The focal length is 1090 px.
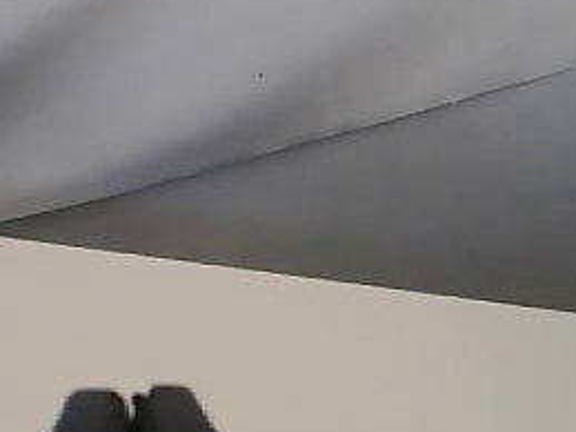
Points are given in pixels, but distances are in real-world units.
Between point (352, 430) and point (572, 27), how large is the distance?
52.7 centimetres

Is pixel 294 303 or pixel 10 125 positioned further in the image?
pixel 10 125

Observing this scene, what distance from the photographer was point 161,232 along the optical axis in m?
0.986

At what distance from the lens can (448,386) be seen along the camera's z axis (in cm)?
64.2

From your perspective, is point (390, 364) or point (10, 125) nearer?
point (390, 364)

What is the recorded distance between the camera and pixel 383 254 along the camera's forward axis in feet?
3.429

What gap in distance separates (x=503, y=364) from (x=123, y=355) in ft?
0.776

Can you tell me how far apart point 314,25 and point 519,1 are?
0.171 metres

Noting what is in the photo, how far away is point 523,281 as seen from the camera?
3.566ft

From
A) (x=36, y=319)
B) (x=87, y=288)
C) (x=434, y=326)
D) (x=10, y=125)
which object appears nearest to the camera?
(x=36, y=319)

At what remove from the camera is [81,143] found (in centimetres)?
93.1

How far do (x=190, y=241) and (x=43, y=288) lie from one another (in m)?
0.364

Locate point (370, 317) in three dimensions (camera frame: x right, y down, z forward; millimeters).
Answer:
(51, 64, 704)

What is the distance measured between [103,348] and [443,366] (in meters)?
0.204

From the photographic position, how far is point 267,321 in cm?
66.6

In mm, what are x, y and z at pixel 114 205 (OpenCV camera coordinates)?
(-154, -9, 965)

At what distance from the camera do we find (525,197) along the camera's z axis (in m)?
1.044

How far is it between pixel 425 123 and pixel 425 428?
0.446m

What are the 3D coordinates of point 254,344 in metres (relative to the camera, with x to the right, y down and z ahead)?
(-0.019, 0.074, 0.635)

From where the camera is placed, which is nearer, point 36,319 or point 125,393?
point 125,393

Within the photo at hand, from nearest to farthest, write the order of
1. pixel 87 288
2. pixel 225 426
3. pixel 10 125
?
pixel 225 426
pixel 87 288
pixel 10 125

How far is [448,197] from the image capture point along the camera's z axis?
3.378ft

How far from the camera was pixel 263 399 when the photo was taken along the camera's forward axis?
580 millimetres
